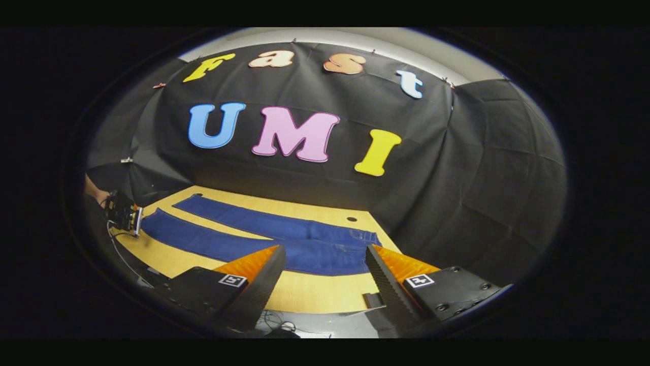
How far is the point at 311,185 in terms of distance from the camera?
2.482 feet

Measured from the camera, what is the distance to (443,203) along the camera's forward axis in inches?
31.18

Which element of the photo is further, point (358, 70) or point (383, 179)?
point (383, 179)

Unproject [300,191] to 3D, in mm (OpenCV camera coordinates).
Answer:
(-121, 26, 763)

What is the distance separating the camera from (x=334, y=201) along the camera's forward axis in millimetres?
804

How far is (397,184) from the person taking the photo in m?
0.803

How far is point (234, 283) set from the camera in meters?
0.061

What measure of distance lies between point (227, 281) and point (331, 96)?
73.8 cm

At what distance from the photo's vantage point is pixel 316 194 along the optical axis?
30.61 inches

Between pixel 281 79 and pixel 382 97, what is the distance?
0.466m

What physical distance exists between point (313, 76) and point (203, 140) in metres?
0.606

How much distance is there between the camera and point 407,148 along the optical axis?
0.730m

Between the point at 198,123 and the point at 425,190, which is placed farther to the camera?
the point at 425,190

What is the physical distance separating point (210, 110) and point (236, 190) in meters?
0.482

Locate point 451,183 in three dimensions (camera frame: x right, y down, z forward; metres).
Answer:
(0.743, -0.022, 0.756)

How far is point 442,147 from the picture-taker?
0.743 metres
